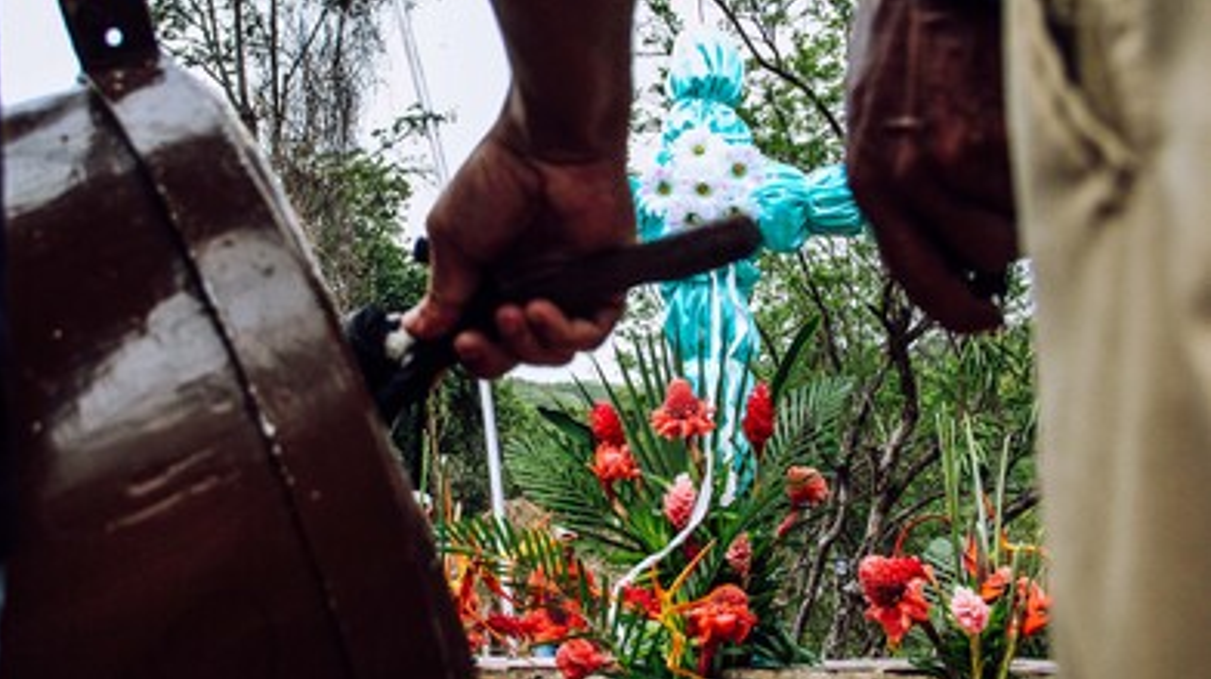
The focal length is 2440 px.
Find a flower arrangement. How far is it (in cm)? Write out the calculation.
Position in the image: (702, 180)
Edge pixels: (641, 199), (764, 162)
Span in pixels = √((764 − 641)² + (199 − 162)²) = 128 px
Actual span ≈ 24.7 cm
Depth = focal length × actual span / span in pixels = 2440 × 24.7 / 128 = 470.8 cm
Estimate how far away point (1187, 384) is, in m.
1.533
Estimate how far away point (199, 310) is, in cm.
177.6
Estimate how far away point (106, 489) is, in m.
1.752
